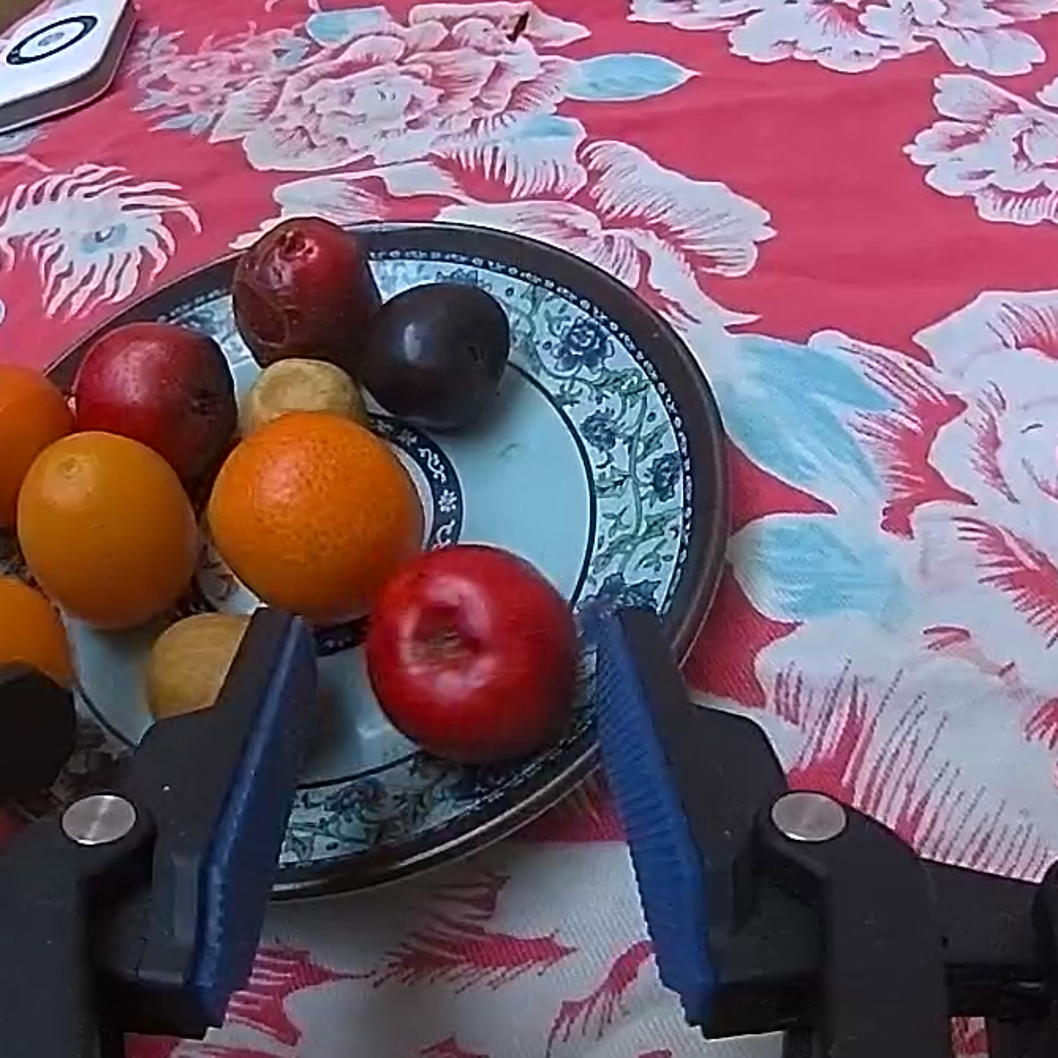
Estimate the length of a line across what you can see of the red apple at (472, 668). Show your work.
Actual size ≈ 3.0 cm
Endpoints: (472, 544), (472, 764)
Size in the image = 764 − 544 = 220 px
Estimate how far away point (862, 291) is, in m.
0.200
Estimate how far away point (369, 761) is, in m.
0.139
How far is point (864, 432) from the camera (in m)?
0.173
